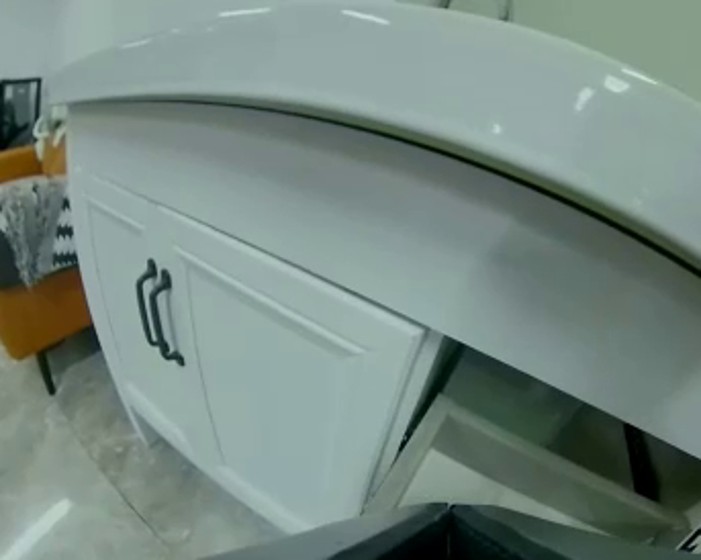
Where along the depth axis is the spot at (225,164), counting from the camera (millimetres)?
about 225 millimetres
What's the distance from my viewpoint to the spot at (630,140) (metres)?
about 0.07 metres
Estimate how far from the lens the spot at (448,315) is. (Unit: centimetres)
about 16 centimetres
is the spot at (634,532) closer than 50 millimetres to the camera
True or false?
false
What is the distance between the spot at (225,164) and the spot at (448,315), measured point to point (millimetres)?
about 185 millimetres
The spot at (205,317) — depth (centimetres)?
about 30 centimetres
